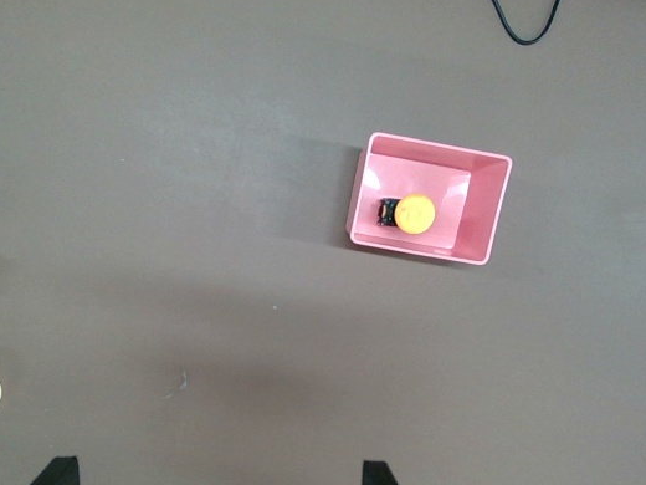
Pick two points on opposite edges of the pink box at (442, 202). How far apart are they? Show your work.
Actual size ≈ 15.0 cm
Opposite edges: (354, 186), (498, 213)
Size in the image = sqrt((498 - 354)^2 + (213 - 186)^2) = 147 px
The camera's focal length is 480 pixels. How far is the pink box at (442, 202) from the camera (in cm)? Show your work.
Distance from the camera = focal length * actual size / size in the image = 480 * 15.0 / 147 = 49.0 cm
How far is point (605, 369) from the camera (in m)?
0.587
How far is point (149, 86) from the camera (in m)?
0.518
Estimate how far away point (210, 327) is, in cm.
56.8
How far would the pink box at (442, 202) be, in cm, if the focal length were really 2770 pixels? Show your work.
Distance from the camera = focal length * actual size / size in the image = 2770 * 15.0 / 147 = 282.7 cm
